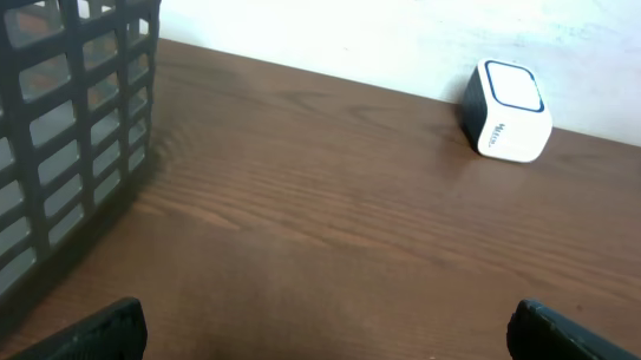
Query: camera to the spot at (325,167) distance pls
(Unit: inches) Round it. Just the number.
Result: 16
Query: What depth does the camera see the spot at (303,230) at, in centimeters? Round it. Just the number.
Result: 32
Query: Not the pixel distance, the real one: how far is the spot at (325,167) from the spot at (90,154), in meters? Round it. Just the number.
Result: 0.23
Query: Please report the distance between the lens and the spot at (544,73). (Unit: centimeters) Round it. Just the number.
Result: 56
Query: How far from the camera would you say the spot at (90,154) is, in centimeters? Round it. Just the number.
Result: 21
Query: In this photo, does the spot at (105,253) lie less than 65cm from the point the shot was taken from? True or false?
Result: true
